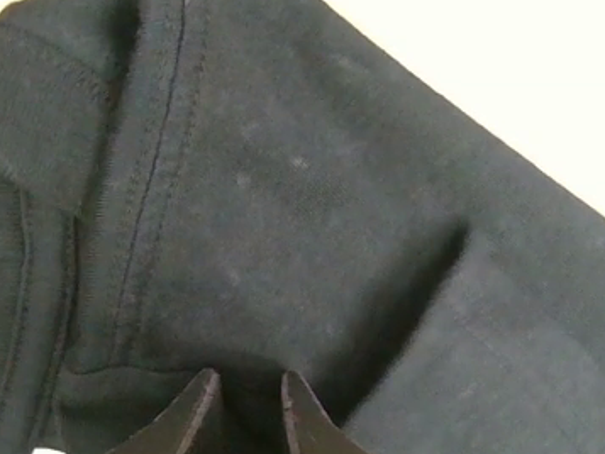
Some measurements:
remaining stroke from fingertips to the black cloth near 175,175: 2 cm
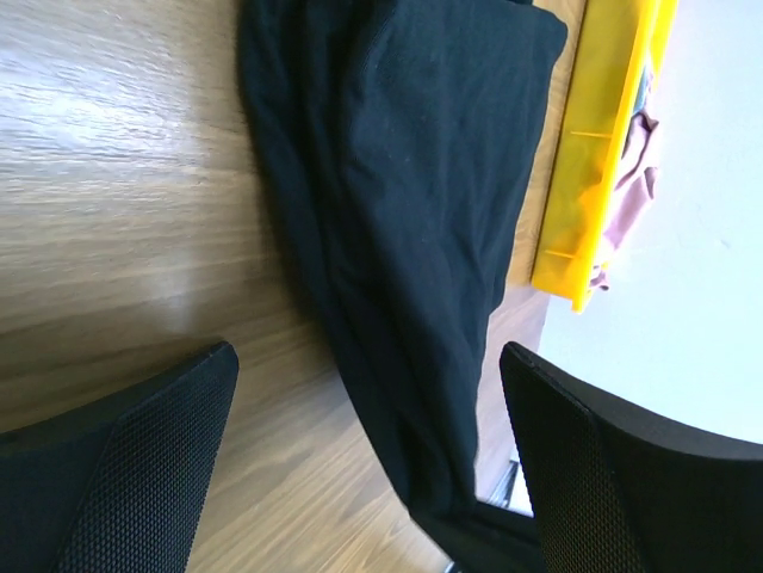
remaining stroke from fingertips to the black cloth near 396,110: 7 cm
